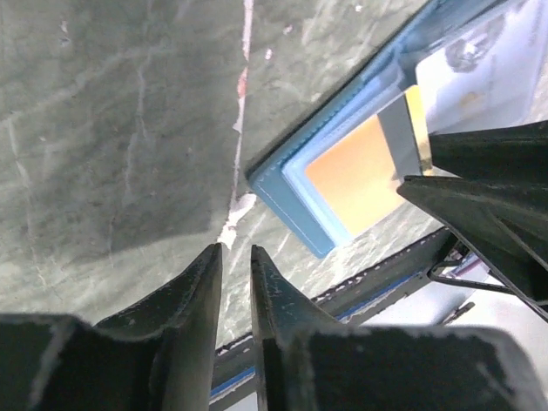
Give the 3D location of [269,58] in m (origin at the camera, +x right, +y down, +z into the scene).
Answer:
(-0.002, -0.047, 0.120)

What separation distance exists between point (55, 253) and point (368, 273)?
0.847ft

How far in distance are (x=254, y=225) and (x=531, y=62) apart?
0.14 meters

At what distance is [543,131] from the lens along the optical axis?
0.16 meters

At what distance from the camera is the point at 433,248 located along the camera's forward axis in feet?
1.28

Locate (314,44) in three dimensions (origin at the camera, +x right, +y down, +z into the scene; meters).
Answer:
(0.014, -0.054, 0.127)

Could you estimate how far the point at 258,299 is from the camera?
3.61 inches

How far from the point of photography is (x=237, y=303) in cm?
21.9

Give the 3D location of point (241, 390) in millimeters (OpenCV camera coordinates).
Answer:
(-28, 160, 321)

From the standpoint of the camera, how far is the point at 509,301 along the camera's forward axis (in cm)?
85.3

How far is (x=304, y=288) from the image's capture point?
26.5cm

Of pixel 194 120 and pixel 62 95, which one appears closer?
pixel 62 95

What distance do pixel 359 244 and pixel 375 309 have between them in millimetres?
167

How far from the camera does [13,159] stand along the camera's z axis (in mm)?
91

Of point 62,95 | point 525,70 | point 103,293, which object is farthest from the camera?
point 525,70

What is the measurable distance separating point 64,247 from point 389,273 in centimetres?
30.3

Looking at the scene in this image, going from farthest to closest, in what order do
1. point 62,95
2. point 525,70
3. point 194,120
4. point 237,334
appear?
point 237,334 → point 525,70 → point 194,120 → point 62,95

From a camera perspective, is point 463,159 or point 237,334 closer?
point 463,159

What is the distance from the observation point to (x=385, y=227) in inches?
10.86

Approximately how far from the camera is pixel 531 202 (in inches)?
5.75

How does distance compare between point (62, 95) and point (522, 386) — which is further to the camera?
point (62, 95)

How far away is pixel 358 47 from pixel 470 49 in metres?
0.04

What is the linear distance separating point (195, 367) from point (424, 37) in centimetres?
13.8
